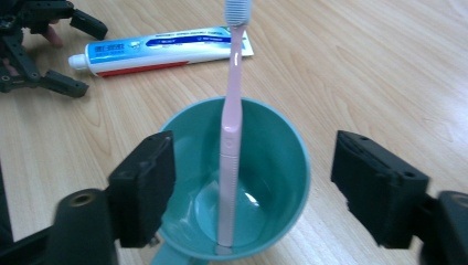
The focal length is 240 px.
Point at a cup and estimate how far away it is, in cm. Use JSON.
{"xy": [297, 158], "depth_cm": 12.7}
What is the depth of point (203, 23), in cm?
32.9
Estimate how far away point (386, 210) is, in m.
0.070
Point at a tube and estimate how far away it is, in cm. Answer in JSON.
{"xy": [165, 50], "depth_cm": 27.2}
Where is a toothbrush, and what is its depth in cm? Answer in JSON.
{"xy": [229, 137], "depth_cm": 14.2}
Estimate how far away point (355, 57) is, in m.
0.286
